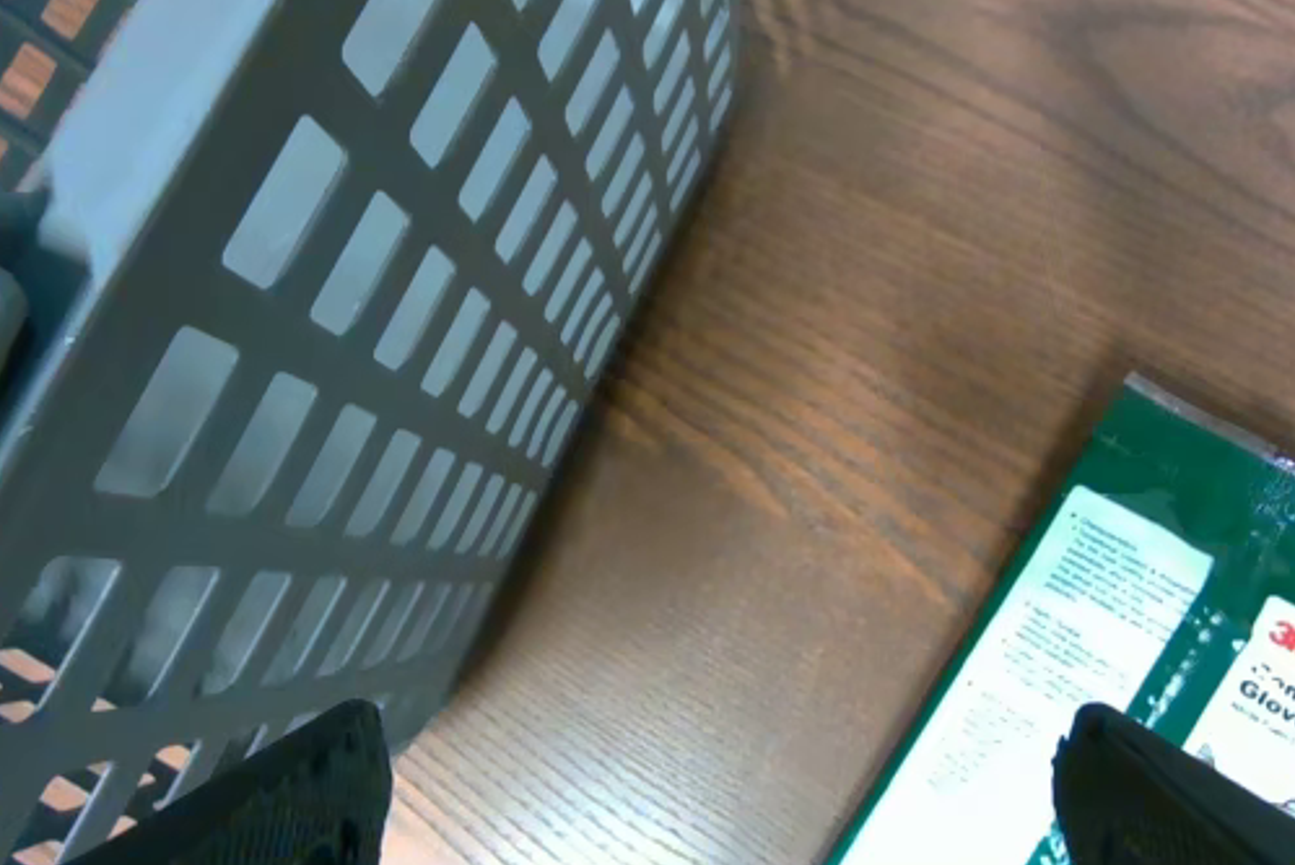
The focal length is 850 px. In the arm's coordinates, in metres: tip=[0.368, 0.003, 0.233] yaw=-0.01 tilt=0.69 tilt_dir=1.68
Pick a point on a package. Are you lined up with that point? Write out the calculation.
Package: pixel (1223, 598)
Spot straight below the gripper: (771, 681)
Error right in the image ≈ 0.152 m
Error up in the image ≈ 0.030 m
Image right, in the arm's axes = (cos(yaw), sin(yaw)) = (cos(-0.01), sin(-0.01)) = (1.000, -0.010)
Image up, in the arm's axes = (-sin(yaw), cos(yaw)) = (0.010, 1.000)
Move = error right × image right + error up × image up = 0.152 × (1.000, -0.010) + 0.030 × (0.010, 1.000) = (0.152, 0.028) m
Target = tip + move = (0.368, 0.003) + (0.152, 0.028) = (0.520, 0.031) m
Length of the move = √(0.152² + 0.028²) = 0.155 m
Lined up (within 0.02 m)? 0.155 ≥ 0.02, so no
